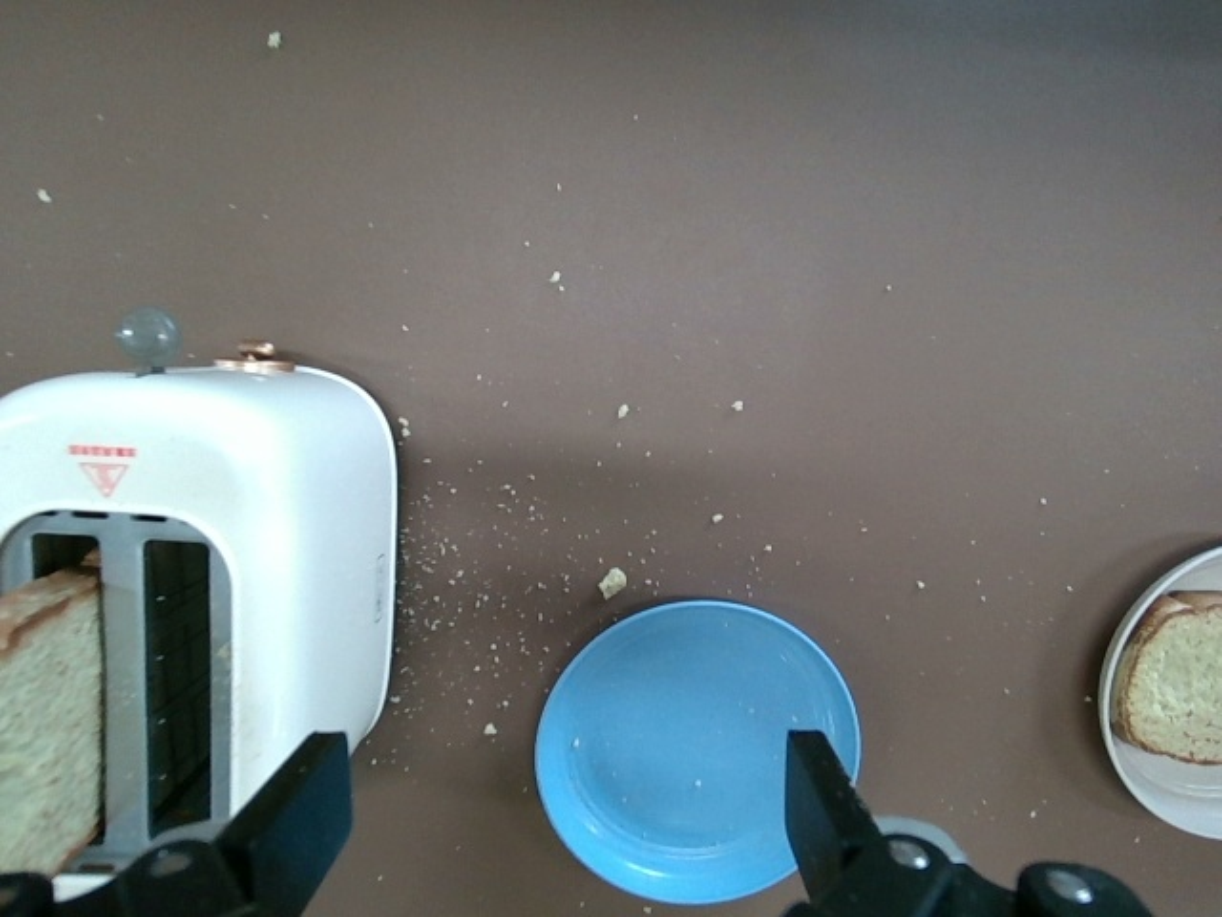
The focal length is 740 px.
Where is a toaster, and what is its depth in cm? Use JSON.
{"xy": [231, 486], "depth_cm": 27.6}
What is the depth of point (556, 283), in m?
0.426
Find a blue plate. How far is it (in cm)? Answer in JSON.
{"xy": [669, 717], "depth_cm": 46.0}
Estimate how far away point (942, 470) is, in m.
0.451
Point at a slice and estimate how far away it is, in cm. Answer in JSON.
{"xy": [1169, 673], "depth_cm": 45.6}
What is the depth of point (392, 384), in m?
0.431
